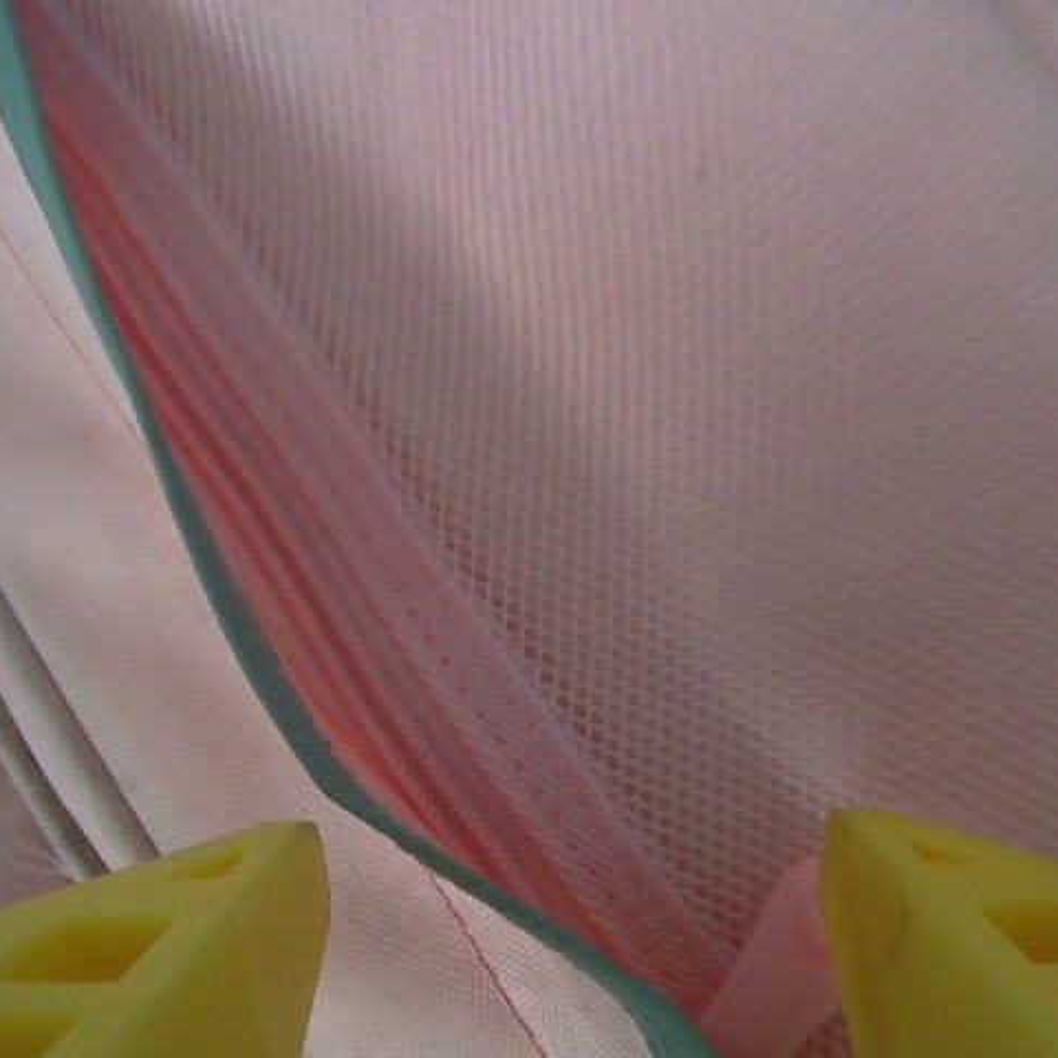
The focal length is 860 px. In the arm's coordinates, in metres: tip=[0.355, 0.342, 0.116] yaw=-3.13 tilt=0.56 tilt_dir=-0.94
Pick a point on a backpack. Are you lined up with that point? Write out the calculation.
Backpack: at (781, 397)
Spot straight below the gripper: (622, 803)
Gap right in the image ~ 0.021 m
Gap up in the image ~ 0.052 m
Image right, in the arm's axes = (cos(yaw), sin(yaw)) = (cos(-3.13), sin(-3.13)) = (-1.000, -0.012)
Image up, in the arm's axes = (-sin(yaw), cos(yaw)) = (0.012, -1.000)
Move = gap right * image right + gap up * image up = 0.021 * (-1.000, -0.012) + 0.052 * (0.012, -1.000) = (-0.020, -0.052) m
New position = tip + move = (0.355, 0.342) + (-0.020, -0.052) = (0.335, 0.290) m
Length of the move = sqrt((-0.020)**2 + (-0.052)**2) = 0.056 m
Lined up (within 0.02 m)? 0.056 >= 0.02, so no
